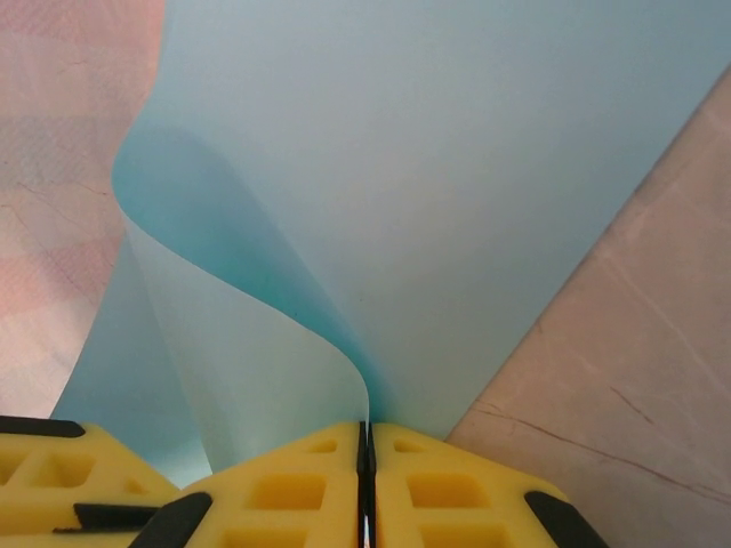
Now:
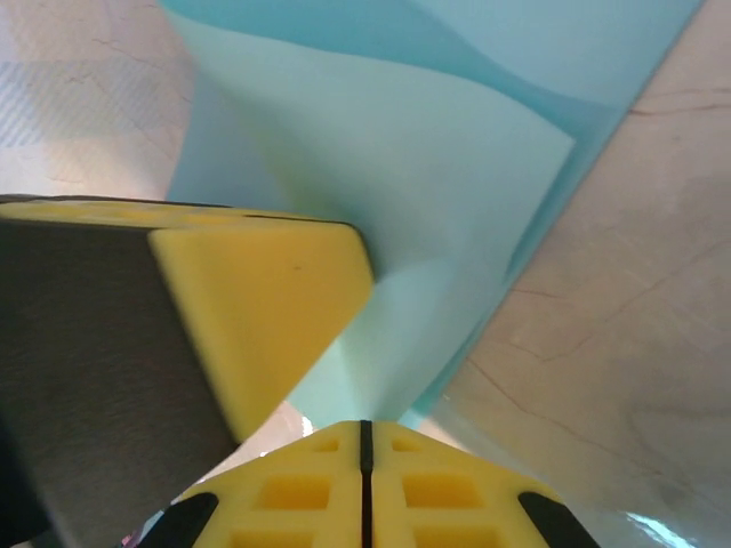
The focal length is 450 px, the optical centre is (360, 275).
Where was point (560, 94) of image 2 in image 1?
[408, 375]
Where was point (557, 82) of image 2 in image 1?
[406, 367]
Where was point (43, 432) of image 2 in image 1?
out of view
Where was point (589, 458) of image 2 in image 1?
out of view
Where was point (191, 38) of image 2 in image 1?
[123, 225]
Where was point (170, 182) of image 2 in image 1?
[90, 322]
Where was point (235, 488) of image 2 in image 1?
on the gripper
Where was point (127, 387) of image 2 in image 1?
out of view
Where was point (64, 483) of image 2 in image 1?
out of view
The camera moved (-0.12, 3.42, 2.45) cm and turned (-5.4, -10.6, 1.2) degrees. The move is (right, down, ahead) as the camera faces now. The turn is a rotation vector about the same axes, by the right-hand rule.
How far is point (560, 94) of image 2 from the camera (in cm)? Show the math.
Same point in image 1: (408, 375)
Lens distortion: small
Without the rotation = (408, 375) rotated by (5.4, 10.6, -1.2) degrees = (495, 332)
Parallax in y = 332 - 94 = 238 px
Pixels from centre = 332 - 275 = 57 px
Depth = (focal length * move down - pixels from centre * move ahead) / parallax = (450 * 3.42 - 57 * 2.45) / 238 = (1539 - 139.65) / 238 = 1399.35 / 238 = 5.9 cm
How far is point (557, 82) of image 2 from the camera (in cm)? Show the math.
Same point in image 1: (406, 367)
Lens distortion: small
Without the rotation = (406, 367) rotated by (5.4, 10.6, -1.2) degrees = (493, 324)
Parallax in y = 324 - 82 = 242 px
Pixels from centre = 324 - 275 = 49 px
Depth = (focal length * move down - pixels from centre * move ahead) / parallax = (450 * 3.42 - 49 * 2.45) / 242 = (1539 - 120.05) / 242 = 1418.95 / 242 = 5.9 cm
